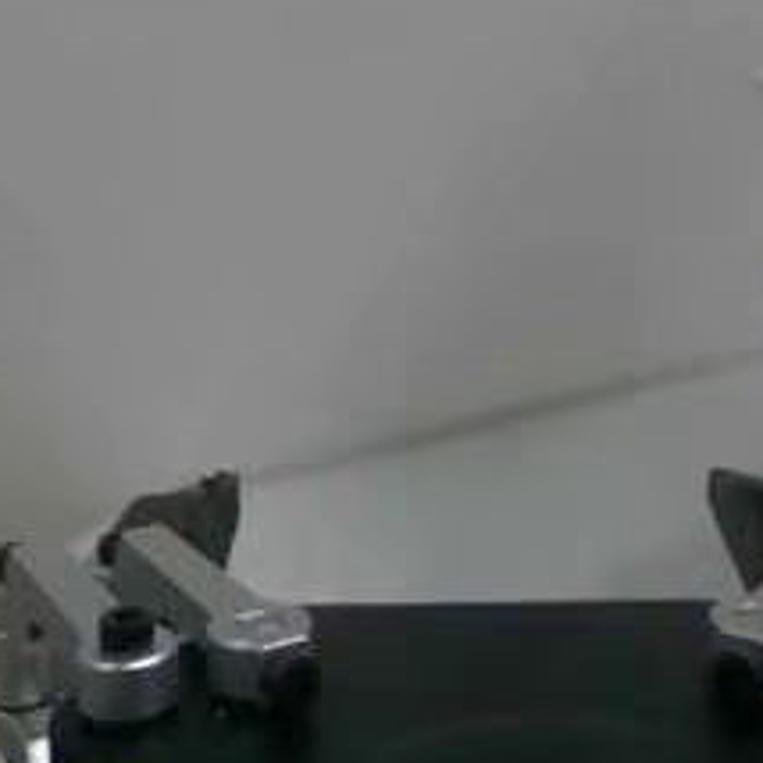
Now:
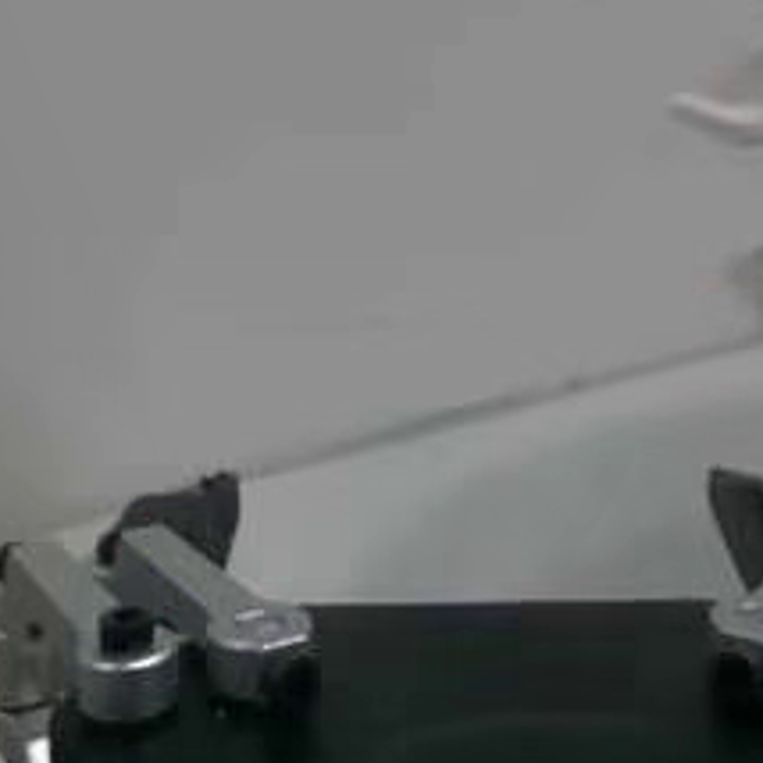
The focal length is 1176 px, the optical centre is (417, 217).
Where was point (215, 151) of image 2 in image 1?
[270, 141]
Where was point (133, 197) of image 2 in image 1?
[187, 187]
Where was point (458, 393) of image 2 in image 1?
[512, 390]
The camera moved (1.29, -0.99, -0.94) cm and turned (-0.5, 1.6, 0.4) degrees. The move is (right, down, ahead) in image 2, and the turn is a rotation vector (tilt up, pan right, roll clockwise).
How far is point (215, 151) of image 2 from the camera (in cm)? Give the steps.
In image 1: (270, 141)
Lens distortion: small
Without the rotation = (270, 141) rotated by (0.5, -1.6, -0.4) degrees = (236, 132)
Shift in x = 236 - 215 = 21 px
Pixels from centre = 236 - 417 = -181 px
Depth = (focal length × move right - pixels from centre × move ahead) / shift = (1176 × 1.29 - (-181) × (-0.94)) / 21 = (1517.04 - 170.14) / 21 = 1346.9 / 21 = 64.1 cm
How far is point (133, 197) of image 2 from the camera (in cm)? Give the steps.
In image 1: (187, 187)
Lens distortion: small
Without the rotation = (187, 187) rotated by (0.5, -1.6, -0.4) degrees = (152, 178)
Shift in x = 152 - 133 = 19 px
Pixels from centre = 152 - 417 = -265 px
Depth = (focal length × move right - pixels from centre × move ahead) / shift = (1176 × 1.29 - (-265) × (-0.94)) / 19 = (1517.04 - 249.1) / 19 = 1267.94 / 19 = 66.7 cm
